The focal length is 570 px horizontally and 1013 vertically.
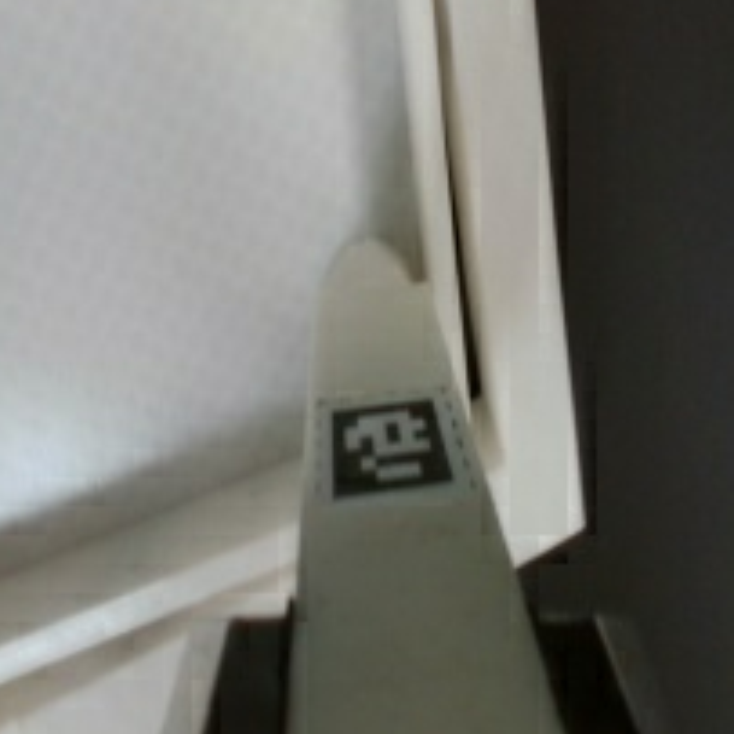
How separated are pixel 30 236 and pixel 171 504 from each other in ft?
0.196

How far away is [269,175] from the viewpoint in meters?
0.165

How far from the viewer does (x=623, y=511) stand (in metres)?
0.198

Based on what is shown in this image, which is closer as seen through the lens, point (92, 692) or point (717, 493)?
point (92, 692)

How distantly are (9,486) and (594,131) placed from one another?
0.621ft

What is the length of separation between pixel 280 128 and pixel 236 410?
0.167ft

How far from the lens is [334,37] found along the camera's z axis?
15.9 centimetres

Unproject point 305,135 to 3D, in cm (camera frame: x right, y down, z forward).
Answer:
(-1.8, -3.7, 16.3)

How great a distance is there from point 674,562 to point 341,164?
0.142 m

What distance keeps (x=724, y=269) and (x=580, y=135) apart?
0.056 m

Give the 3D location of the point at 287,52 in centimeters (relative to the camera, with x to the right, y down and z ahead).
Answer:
(-2.2, -4.9, 15.9)

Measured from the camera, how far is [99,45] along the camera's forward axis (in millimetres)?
155

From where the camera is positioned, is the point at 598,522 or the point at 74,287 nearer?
the point at 74,287

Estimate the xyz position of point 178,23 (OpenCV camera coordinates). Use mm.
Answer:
(-51, -53, 156)

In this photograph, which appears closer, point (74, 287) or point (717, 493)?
point (74, 287)

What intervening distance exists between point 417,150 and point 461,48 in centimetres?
2.5

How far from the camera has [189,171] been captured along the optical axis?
0.536ft

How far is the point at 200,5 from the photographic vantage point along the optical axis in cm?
15.5

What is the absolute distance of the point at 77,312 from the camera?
0.169 meters

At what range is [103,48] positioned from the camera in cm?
15.6

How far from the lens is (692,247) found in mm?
180
